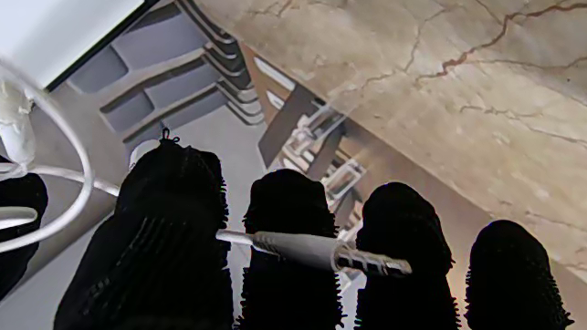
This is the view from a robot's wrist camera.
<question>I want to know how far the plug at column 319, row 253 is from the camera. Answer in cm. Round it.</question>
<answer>11</answer>
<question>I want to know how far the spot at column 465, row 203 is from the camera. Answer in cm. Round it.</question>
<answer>51</answer>
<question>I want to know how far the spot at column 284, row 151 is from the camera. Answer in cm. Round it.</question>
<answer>71</answer>
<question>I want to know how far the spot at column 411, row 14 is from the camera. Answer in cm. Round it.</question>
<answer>31</answer>
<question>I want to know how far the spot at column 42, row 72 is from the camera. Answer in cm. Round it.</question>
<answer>152</answer>
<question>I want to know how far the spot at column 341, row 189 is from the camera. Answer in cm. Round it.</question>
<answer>63</answer>
